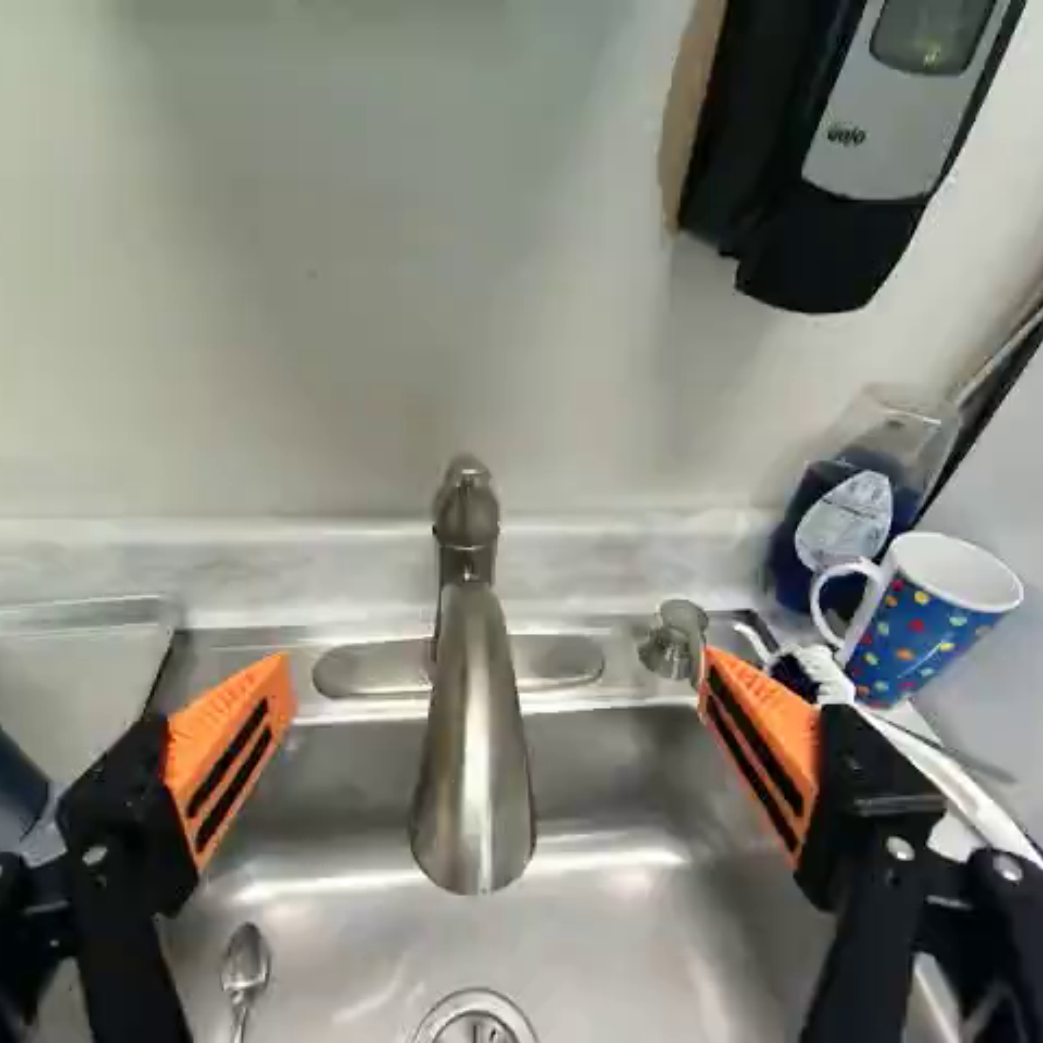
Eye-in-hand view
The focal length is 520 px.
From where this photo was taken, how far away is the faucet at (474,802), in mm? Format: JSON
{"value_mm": 203}
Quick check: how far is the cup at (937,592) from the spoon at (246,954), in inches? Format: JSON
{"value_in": 25.2}
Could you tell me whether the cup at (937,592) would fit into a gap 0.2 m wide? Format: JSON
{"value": true}
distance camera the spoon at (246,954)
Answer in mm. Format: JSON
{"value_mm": 460}
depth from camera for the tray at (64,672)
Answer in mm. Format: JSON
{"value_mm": 450}
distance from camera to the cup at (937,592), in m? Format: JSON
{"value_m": 0.377}
